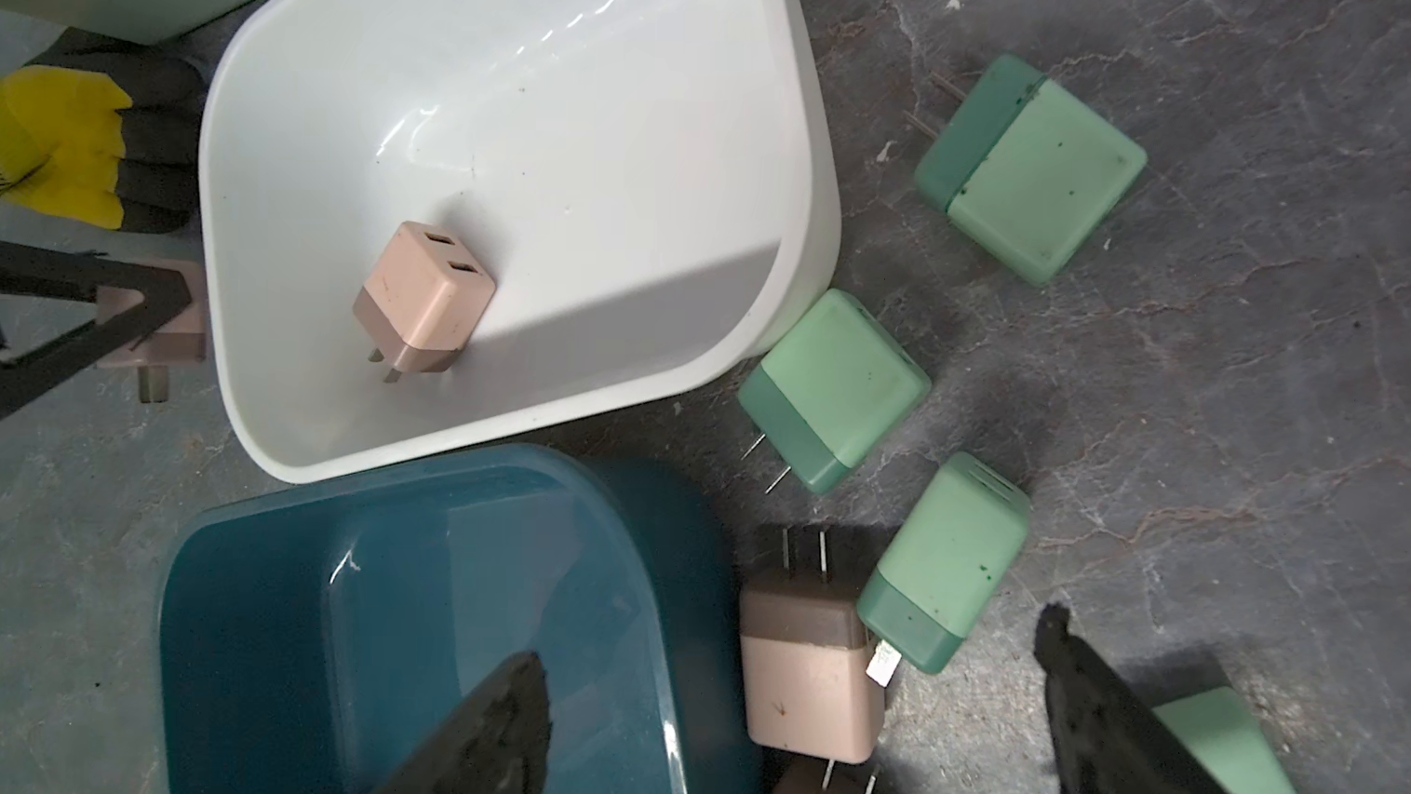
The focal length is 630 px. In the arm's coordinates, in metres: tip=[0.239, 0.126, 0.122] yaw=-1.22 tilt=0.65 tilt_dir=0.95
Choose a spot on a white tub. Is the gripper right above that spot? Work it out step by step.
White tub: pixel (534, 72)
Where the gripper would land: (904, 577)
Error right in the picture ~ -0.164 m
Error up in the picture ~ 0.169 m
Picture right, in the arm's axes = (cos(yaw), sin(yaw)) = (cos(-1.22), sin(-1.22)) = (0.344, -0.939)
Picture up, in the arm's axes = (-sin(yaw), cos(yaw)) = (0.939, 0.344)
Move = error right * picture right + error up * picture up = -0.164 * (0.344, -0.939) + 0.169 * (0.939, 0.344) = (0.102, 0.212) m
Target = tip + move = (0.239, 0.126) + (0.102, 0.212) = (0.341, 0.338) m
Distance to move = sqrt(0.102**2 + 0.212**2) = 0.235 m
Lined up (within 0.02 m)? 0.235 >= 0.02, so no
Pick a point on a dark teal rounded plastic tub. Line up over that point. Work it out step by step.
Dark teal rounded plastic tub: pixel (348, 599)
Where the gripper would land: (904, 577)
Error right in the picture ~ -0.282 m
Error up in the picture ~ -0.052 m
Picture right, in the arm's axes = (cos(yaw), sin(yaw)) = (cos(-1.22), sin(-1.22)) = (0.344, -0.939)
Picture up, in the arm's axes = (-sin(yaw), cos(yaw)) = (0.939, 0.344)
Move = error right * picture right + error up * picture up = -0.282 * (0.344, -0.939) + (-0.052) * (0.939, 0.344) = (-0.146, 0.247) m
Target = tip + move = (0.239, 0.126) + (-0.146, 0.247) = (0.093, 0.373) m
Distance to move = sqrt((-0.146)**2 + 0.247**2) = 0.287 m
Lined up to begin with (within 0.02 m)? 0.287 >= 0.02, so no
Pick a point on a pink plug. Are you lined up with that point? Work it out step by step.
Pink plug: pixel (428, 289)
Where the gripper would land: (904, 577)
Error right in the picture ~ -0.196 m
Error up in the picture ~ 0.081 m
Picture right, in the arm's axes = (cos(yaw), sin(yaw)) = (cos(-1.22), sin(-1.22)) = (0.344, -0.939)
Picture up, in the arm's axes = (-sin(yaw), cos(yaw)) = (0.939, 0.344)
Move = error right * picture right + error up * picture up = -0.196 * (0.344, -0.939) + 0.081 * (0.939, 0.344) = (0.009, 0.212) m
Target = tip + move = (0.239, 0.126) + (0.009, 0.212) = (0.248, 0.338) m
Distance to move = sqrt(0.009**2 + 0.212**2) = 0.212 m
Lined up (within 0.02 m)? 0.212 >= 0.02, so no
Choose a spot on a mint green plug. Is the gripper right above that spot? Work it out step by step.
Mint green plug: pixel (1030, 168)
Where the gripper would land: (904, 577)
Error right in the picture ~ 0.032 m
Error up in the picture ~ 0.100 m
Picture right, in the arm's axes = (cos(yaw), sin(yaw)) = (cos(-1.22), sin(-1.22)) = (0.344, -0.939)
Picture up, in the arm's axes = (-sin(yaw), cos(yaw)) = (0.939, 0.344)
Move = error right * picture right + error up * picture up = 0.032 * (0.344, -0.939) + 0.100 * (0.939, 0.344) = (0.105, 0.004) m
Target = tip + move = (0.239, 0.126) + (0.105, 0.004) = (0.344, 0.130) m
Distance to move = sqrt(0.105**2 + 0.004**2) = 0.105 m
Lined up (within 0.02 m)? 0.105 >= 0.02, so no
